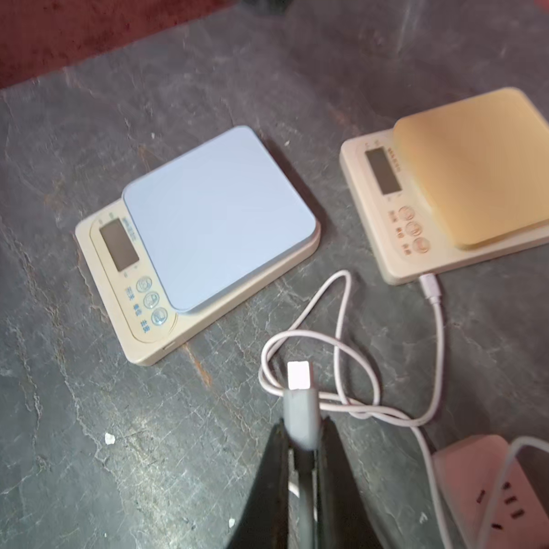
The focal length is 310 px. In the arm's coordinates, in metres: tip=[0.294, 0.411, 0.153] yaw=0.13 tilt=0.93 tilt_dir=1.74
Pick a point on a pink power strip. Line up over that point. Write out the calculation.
Pink power strip: at (469, 462)
Spot straight below the gripper: (295, 444)
Error right in the image ≈ 0.097 m
Error up in the image ≈ -0.011 m
Image right, in the arm's axes = (cos(yaw), sin(yaw)) = (cos(0.13), sin(0.13)) = (0.992, 0.130)
Image up, in the arm's axes = (-sin(yaw), cos(yaw)) = (-0.130, 0.992)
Move = error right × image right + error up × image up = 0.097 × (0.992, 0.130) + (-0.011) × (-0.130, 0.992) = (0.098, 0.002) m
Goal = tip + move = (0.294, 0.411) + (0.098, 0.002) = (0.392, 0.413) m
Length of the move = √(0.098² + 0.002²) = 0.098 m
Lined up before the move (within 0.02 m)? 0.098 ≥ 0.02, so no
